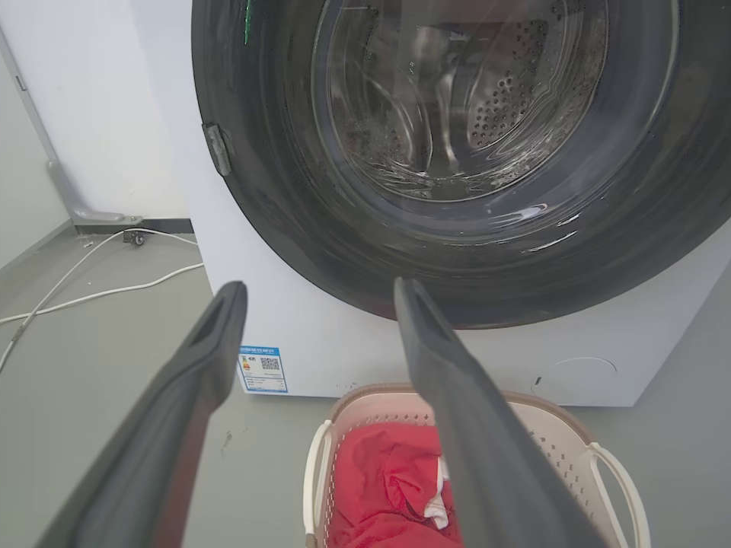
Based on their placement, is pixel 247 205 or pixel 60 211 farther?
pixel 60 211

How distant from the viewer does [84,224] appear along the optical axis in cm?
107.3

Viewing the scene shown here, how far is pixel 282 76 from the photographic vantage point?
0.317 meters

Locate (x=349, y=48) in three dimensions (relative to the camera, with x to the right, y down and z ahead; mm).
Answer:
(-15, -210, 338)

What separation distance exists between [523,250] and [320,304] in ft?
0.809

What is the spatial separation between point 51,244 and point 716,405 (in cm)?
155.9

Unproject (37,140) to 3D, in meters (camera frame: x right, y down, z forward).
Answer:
(-0.893, -0.365, 0.920)

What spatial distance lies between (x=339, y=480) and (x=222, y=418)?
275 mm

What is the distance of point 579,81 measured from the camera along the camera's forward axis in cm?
36.8

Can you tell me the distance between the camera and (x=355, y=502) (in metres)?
0.408

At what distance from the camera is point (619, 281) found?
38.4 cm

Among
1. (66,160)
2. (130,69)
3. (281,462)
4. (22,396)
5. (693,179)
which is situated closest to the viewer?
(693,179)

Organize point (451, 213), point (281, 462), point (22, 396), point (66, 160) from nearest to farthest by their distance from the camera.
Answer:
point (451, 213)
point (281, 462)
point (22, 396)
point (66, 160)

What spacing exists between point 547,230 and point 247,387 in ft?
1.610

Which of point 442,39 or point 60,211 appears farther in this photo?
point 60,211

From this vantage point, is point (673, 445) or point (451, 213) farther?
point (673, 445)

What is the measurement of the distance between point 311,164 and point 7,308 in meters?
0.988

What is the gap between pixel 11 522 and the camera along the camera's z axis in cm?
47.6

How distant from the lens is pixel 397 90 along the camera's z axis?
0.371 meters

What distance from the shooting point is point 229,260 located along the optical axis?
1.465ft

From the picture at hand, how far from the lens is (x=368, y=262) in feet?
1.315

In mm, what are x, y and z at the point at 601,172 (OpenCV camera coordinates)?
(234, -101, 380)

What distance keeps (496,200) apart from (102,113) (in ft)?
3.317
